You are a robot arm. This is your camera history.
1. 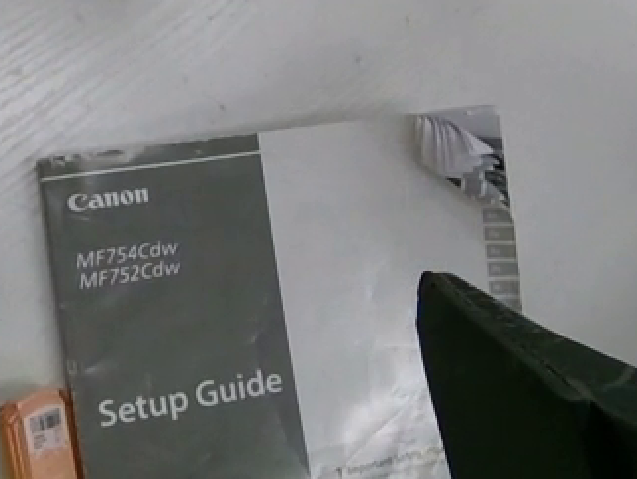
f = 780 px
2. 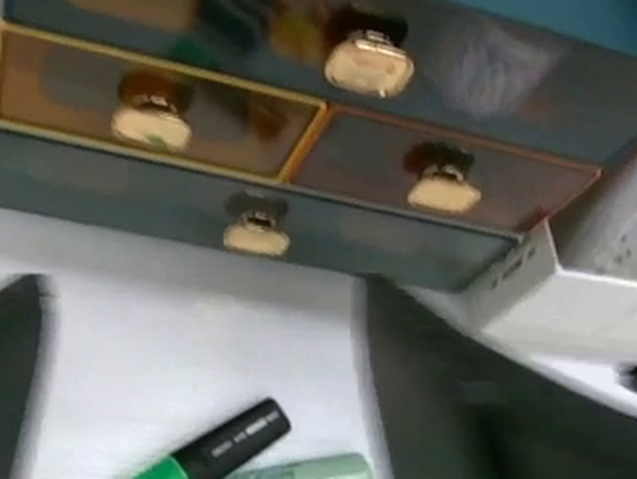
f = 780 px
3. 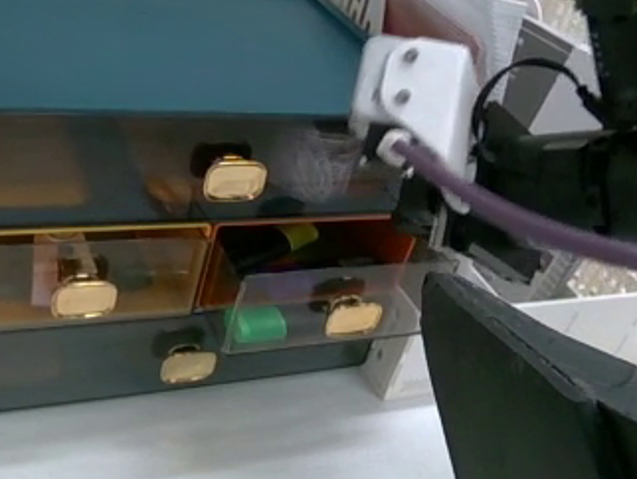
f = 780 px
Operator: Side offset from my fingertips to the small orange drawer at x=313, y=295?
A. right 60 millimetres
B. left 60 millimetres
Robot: A. right 60 millimetres
